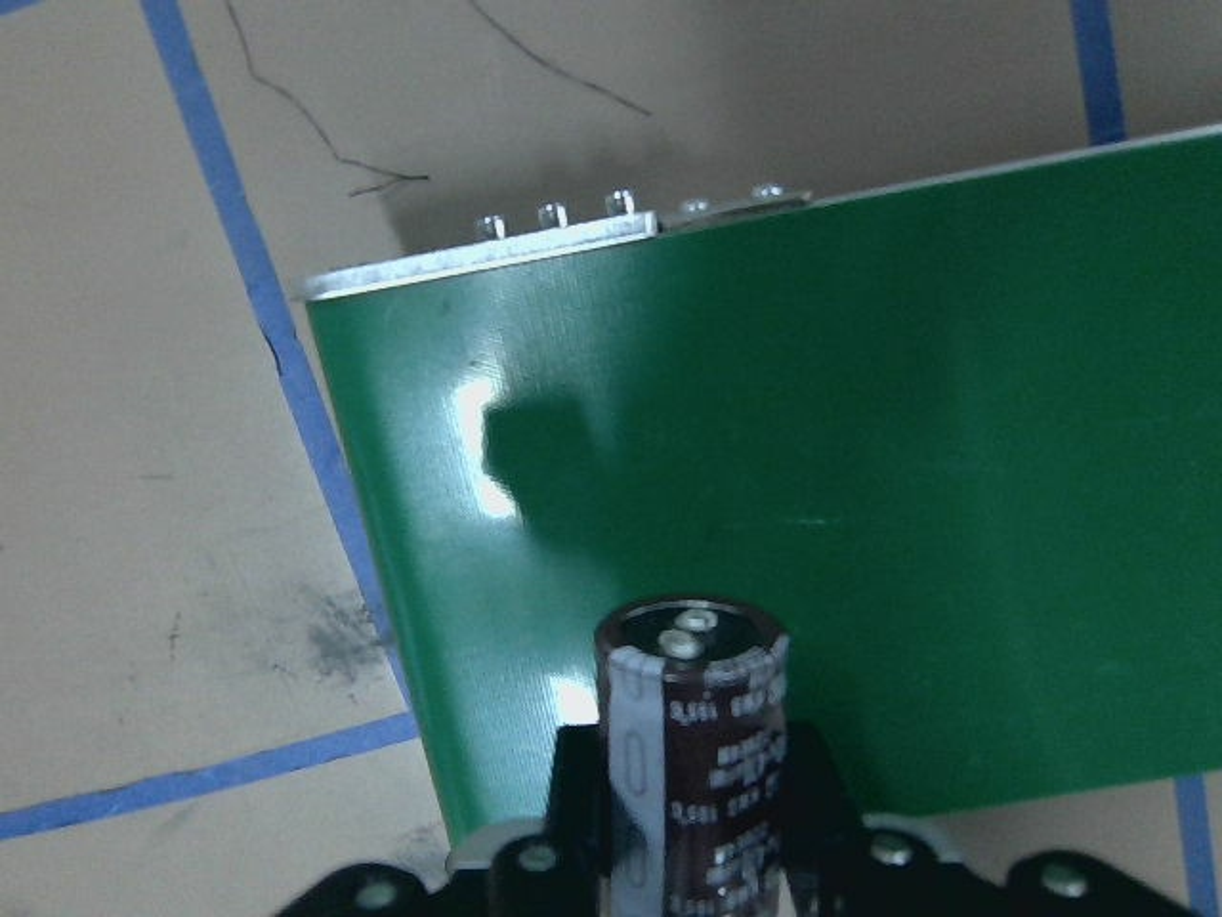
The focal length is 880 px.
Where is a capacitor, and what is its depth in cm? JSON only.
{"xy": [690, 667], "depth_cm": 12.9}
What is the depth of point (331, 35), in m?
0.243
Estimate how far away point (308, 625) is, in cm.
28.8
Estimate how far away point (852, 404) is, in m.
0.195
